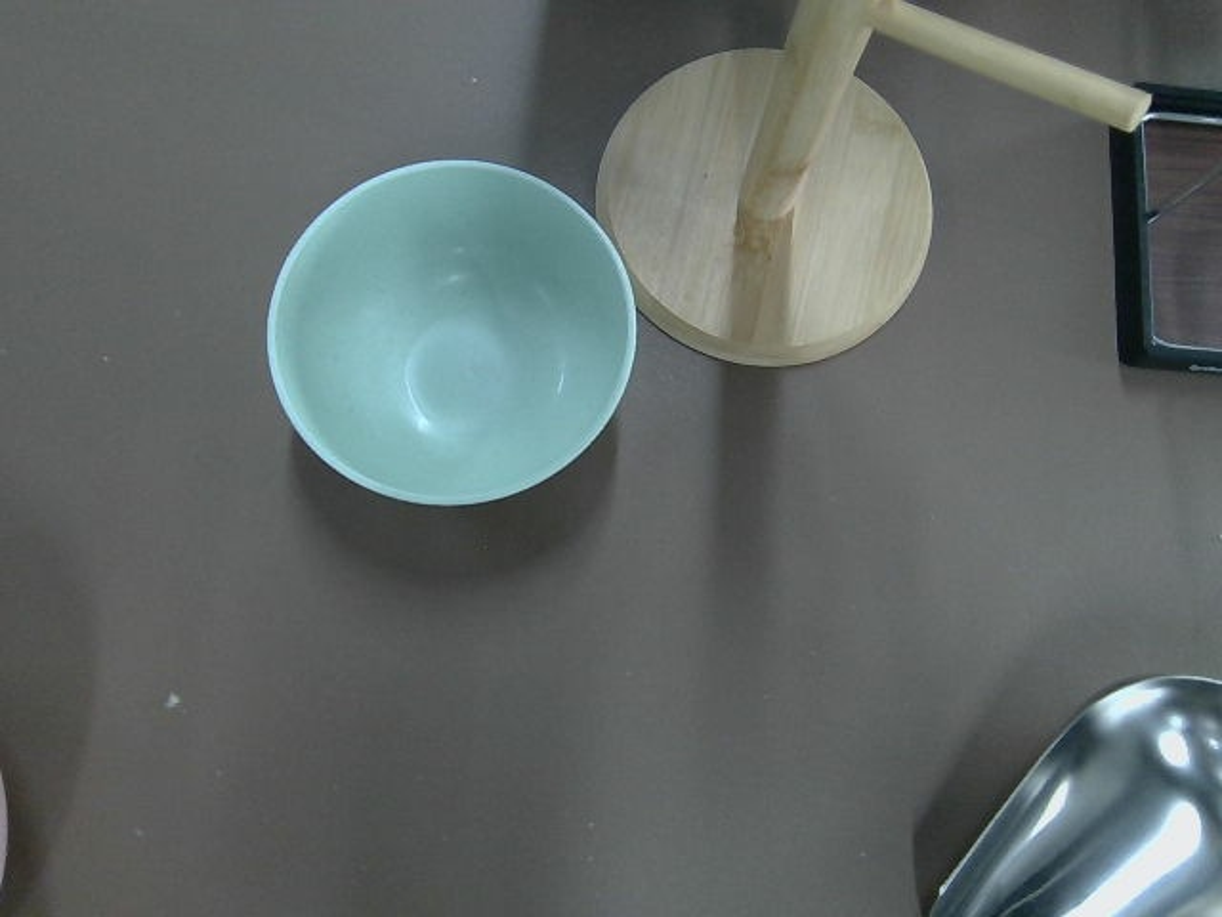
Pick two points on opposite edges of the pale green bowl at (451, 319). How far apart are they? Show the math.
True span ≈ 13.4 cm
Opposite edges: (268, 332), (634, 332)
Span in the image = 634 − 268 = 366 px
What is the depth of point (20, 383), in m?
0.372
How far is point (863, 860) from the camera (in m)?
0.340
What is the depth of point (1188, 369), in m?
0.387
